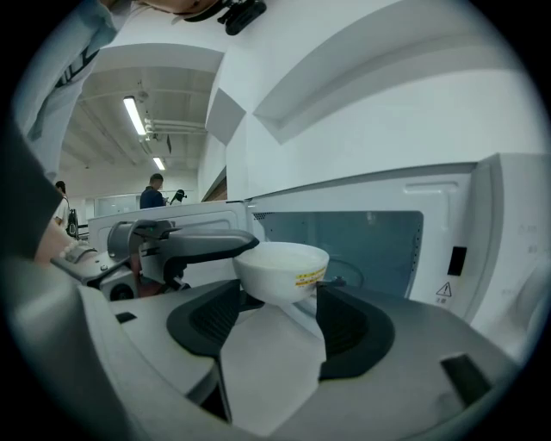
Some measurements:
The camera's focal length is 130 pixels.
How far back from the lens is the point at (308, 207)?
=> The point at (308, 207) sits about 152 mm away.
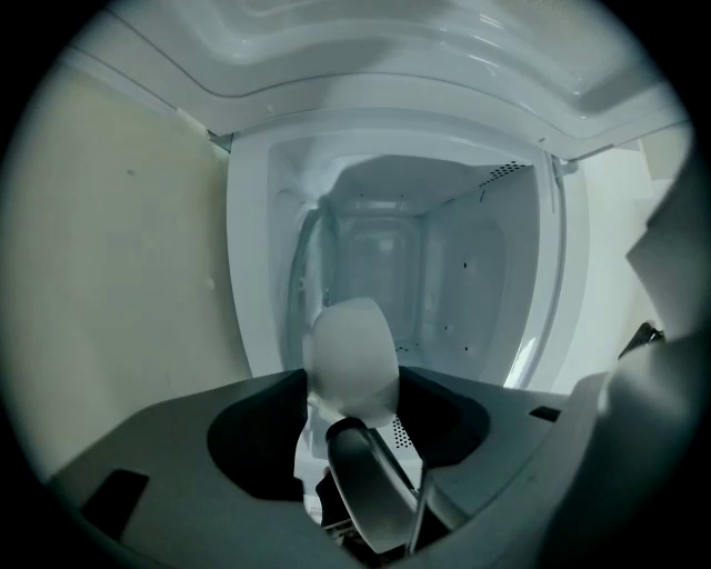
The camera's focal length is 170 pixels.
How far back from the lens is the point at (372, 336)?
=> The point at (372, 336) sits about 86 mm away.
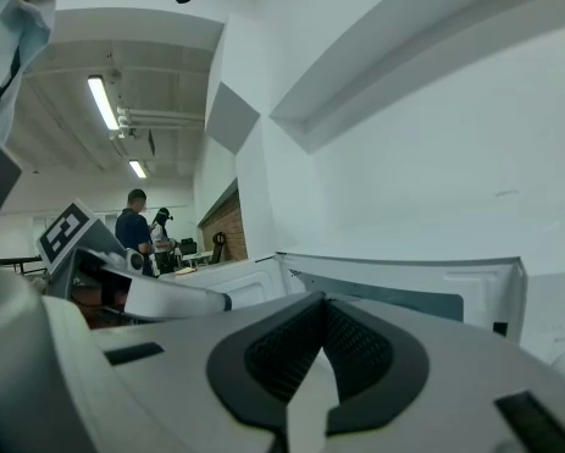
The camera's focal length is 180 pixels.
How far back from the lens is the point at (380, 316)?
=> The point at (380, 316) sits about 71 mm away.
